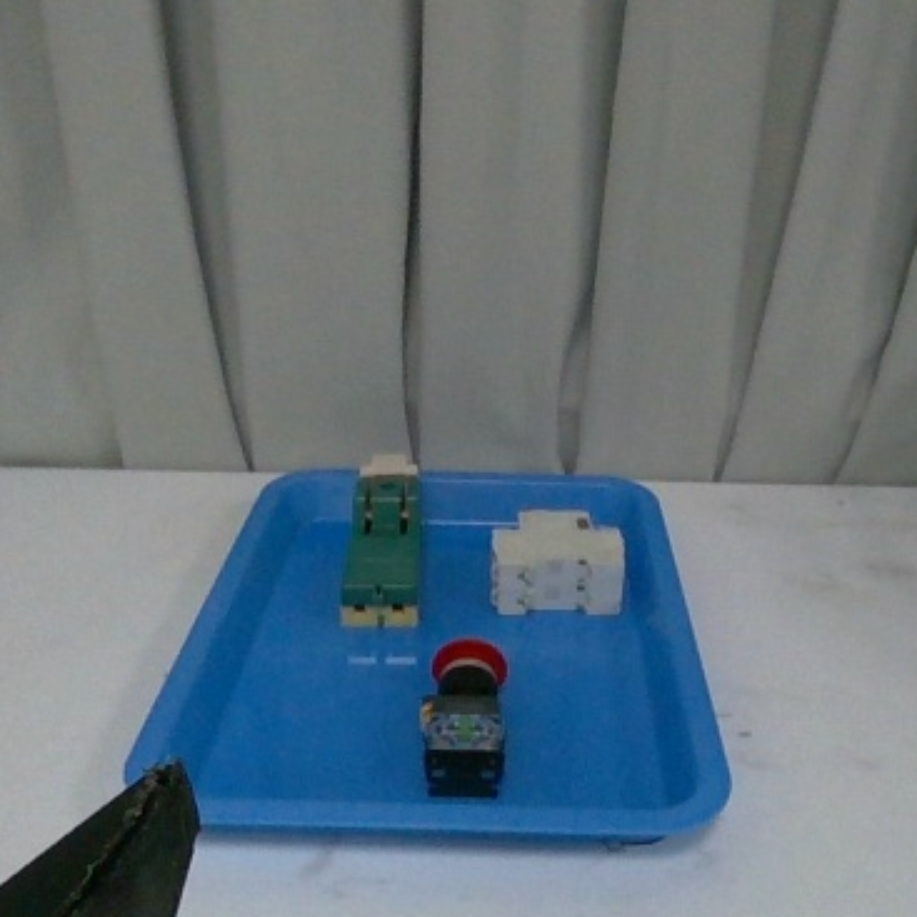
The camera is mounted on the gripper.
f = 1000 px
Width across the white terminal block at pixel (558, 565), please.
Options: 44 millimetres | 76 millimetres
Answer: 76 millimetres
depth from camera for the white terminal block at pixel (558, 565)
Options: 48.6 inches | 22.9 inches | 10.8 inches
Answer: 22.9 inches
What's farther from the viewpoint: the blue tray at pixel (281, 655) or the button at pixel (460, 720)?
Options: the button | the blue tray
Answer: the blue tray
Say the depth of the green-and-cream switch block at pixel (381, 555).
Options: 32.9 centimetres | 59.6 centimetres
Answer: 59.6 centimetres
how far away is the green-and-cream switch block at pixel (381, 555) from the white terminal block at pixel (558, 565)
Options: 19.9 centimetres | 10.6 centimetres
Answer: 10.6 centimetres
